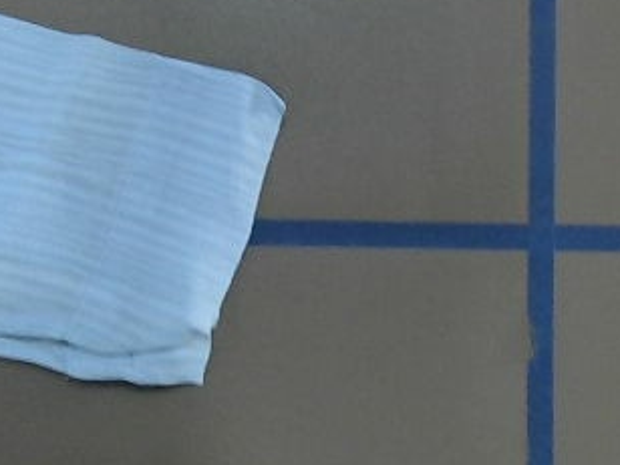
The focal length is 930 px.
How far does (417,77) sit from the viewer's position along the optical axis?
1.171 ft

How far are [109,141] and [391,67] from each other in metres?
0.109

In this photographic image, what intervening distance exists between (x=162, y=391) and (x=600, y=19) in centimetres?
21.7

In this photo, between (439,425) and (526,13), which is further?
(526,13)

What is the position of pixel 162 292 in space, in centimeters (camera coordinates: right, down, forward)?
(-5.4, 2.2, 33.8)

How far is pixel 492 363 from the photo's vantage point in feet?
1.127

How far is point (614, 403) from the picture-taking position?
34.3cm

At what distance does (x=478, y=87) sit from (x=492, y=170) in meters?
0.032

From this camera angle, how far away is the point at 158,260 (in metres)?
0.341

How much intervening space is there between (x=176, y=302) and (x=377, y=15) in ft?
0.433

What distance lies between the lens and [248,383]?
340 millimetres

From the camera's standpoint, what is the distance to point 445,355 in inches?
13.52

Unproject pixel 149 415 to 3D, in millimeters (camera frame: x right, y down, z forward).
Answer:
(-59, 67, 337)

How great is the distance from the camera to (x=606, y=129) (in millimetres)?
357

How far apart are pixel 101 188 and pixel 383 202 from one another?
104 millimetres

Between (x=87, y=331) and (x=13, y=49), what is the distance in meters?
0.109

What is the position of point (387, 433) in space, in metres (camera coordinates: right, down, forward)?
(0.029, 0.074, 0.339)

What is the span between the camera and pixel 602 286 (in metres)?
0.349

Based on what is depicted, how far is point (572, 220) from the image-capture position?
0.352m

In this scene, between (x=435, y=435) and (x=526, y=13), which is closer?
(x=435, y=435)
